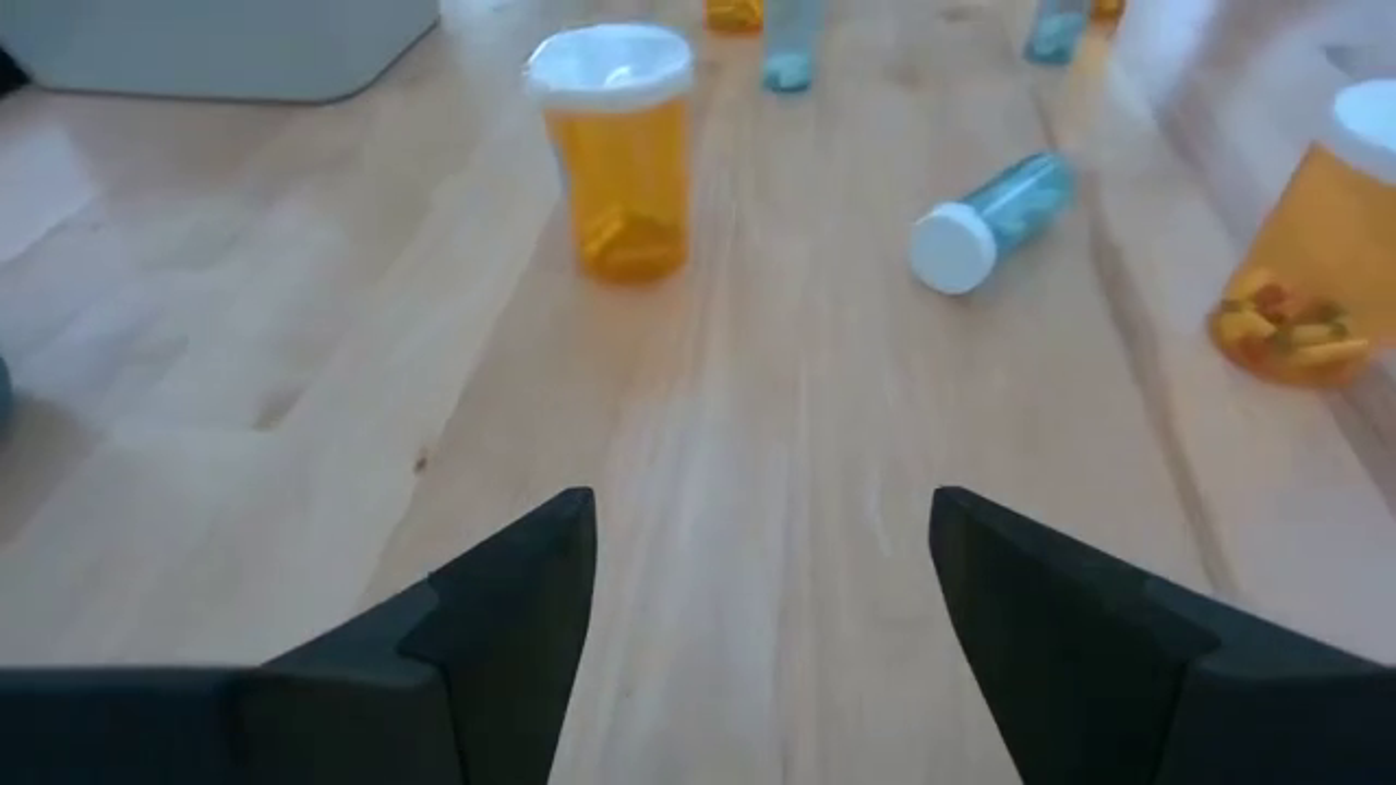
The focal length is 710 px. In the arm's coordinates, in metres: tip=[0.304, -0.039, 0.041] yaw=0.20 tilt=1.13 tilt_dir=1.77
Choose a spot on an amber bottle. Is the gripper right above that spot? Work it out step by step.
Amber bottle: pixel (616, 153)
Where the gripper would land: (754, 664)
Offset right in the picture: about -0.035 m
Offset up in the picture: about 0.121 m
Picture right, in the arm's axes = (cos(yaw), sin(yaw)) = (cos(0.20), sin(0.20)) = (0.980, 0.199)
Picture up, in the arm's axes = (-sin(yaw), cos(yaw)) = (-0.199, 0.980)
Move = offset right * picture right + offset up * picture up = -0.035 * (0.980, 0.199) + 0.121 * (-0.199, 0.980) = (-0.058, 0.112) m
Target = tip + move = (0.304, -0.039) + (-0.058, 0.112) = (0.246, 0.073) m
Distance to move = sqrt((-0.058)^2 + 0.112^2) = 0.126 m
Lined up (within 0.02 m)? 0.126 >= 0.02, so no
